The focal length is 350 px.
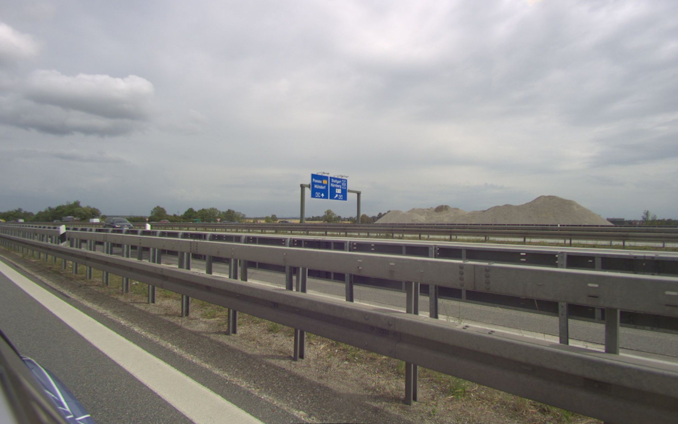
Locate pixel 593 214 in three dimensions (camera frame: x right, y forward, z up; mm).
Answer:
(50531, 68609, -693)

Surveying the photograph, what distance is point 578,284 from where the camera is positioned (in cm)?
750

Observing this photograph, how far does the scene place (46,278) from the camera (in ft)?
29.9

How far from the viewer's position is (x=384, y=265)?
10.8m

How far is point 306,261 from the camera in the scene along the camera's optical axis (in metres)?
12.1

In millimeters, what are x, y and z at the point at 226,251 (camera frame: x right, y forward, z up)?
(-4881, 16047, -1794)

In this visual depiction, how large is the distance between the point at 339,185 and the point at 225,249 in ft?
154

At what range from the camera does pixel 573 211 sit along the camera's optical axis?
69.2 meters

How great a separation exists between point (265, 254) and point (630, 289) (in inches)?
453

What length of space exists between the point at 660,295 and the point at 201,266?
11167mm

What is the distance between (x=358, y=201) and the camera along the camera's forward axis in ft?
225

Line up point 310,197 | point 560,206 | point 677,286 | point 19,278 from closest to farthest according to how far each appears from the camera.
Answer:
point 677,286 → point 19,278 → point 310,197 → point 560,206

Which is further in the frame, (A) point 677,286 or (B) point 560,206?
(B) point 560,206

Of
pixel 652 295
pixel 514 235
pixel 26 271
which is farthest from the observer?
pixel 514 235

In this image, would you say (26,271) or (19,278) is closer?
(19,278)

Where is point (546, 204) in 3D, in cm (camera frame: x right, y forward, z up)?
(4447, 7374, 138)

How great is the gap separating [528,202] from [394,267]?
7802 centimetres

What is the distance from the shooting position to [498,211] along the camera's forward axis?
78.3 m

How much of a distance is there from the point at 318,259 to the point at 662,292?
8899 mm

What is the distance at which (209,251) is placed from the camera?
15978 mm

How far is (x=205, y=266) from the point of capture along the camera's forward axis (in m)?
11.1

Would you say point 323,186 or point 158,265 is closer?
point 158,265

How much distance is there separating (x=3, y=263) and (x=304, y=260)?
1037 cm
